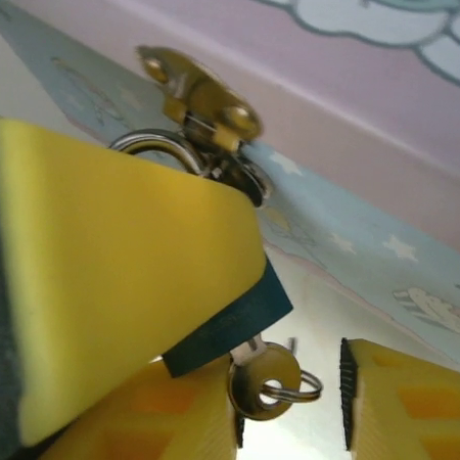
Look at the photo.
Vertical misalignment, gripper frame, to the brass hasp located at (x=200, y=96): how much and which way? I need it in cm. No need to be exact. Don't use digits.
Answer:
up six centimetres
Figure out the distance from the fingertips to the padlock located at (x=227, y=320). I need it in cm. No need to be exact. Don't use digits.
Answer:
three centimetres
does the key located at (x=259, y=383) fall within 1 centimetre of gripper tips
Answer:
no
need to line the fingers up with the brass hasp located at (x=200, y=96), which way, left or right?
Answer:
left
